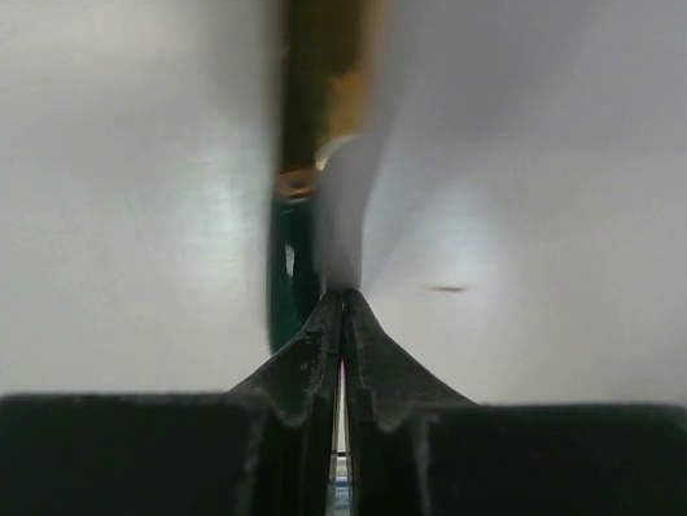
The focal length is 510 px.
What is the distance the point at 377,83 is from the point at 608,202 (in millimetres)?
69

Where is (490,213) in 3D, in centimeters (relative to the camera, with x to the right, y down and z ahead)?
(3.5, -1.1, 12.1)

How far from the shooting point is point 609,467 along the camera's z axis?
0.03 metres

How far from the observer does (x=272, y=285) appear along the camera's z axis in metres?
0.14

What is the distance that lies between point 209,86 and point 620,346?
182mm

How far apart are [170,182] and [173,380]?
0.10 m

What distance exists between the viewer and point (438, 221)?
121mm

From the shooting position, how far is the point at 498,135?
0.329 feet

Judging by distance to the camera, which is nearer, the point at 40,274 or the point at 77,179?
the point at 77,179

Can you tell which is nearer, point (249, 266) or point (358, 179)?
point (358, 179)

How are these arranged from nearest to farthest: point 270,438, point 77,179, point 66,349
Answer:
point 270,438, point 77,179, point 66,349

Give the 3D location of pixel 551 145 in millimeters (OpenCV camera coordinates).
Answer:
(43, -23, 104)

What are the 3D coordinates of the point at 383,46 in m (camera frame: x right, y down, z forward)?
(0.007, -0.035, 0.082)

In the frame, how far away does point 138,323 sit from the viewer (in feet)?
0.49

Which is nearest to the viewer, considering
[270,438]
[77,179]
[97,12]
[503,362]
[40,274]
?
[270,438]

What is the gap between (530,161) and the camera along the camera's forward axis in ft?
0.35

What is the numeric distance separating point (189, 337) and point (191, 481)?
13.5 cm

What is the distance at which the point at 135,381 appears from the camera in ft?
0.61

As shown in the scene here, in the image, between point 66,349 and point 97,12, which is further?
point 66,349

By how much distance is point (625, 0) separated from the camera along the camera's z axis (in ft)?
0.26

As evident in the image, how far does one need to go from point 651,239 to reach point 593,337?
6.2 cm

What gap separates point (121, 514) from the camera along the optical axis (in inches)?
1.18

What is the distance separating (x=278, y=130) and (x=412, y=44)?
29 mm
